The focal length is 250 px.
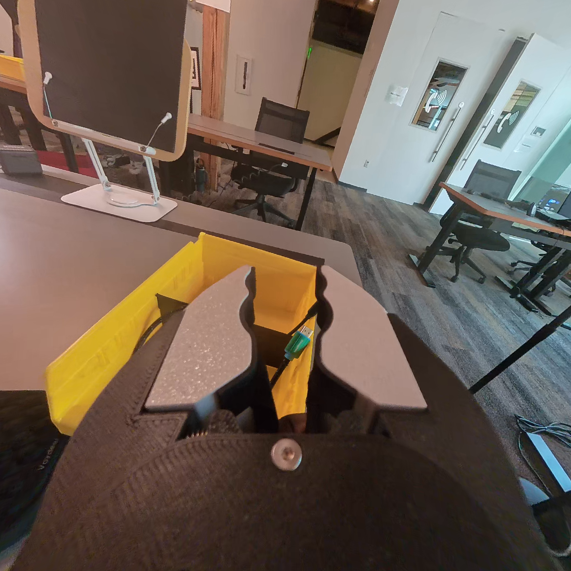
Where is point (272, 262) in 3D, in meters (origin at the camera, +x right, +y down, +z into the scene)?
(-0.023, -0.039, 0.426)

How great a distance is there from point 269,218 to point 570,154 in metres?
4.736

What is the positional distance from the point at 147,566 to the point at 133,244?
0.592 meters

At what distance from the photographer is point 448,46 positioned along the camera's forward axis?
337.4cm

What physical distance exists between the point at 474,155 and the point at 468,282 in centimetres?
281.1

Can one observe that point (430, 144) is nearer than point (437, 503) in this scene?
No

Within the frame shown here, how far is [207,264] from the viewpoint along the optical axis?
44.5 cm

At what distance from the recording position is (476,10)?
10.331ft

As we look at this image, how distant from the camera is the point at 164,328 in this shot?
0.281 ft

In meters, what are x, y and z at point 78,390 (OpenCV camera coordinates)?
(-0.192, 0.097, 0.231)

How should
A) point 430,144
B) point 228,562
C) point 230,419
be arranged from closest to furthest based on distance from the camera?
point 228,562, point 230,419, point 430,144

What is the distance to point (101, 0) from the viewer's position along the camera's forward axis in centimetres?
46.2

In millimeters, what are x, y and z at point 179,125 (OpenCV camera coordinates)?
(-226, -342, 528)

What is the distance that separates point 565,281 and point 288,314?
4181mm

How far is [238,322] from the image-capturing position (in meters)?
0.088

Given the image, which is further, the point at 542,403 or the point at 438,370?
the point at 542,403

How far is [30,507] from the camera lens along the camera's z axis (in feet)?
0.649

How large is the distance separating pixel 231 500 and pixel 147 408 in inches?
1.25

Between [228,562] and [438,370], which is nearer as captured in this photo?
[228,562]

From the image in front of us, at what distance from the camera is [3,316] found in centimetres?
33.3

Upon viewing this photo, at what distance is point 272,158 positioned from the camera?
1736 mm

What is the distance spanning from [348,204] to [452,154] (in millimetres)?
2124

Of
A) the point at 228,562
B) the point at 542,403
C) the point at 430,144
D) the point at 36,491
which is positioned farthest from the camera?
the point at 430,144
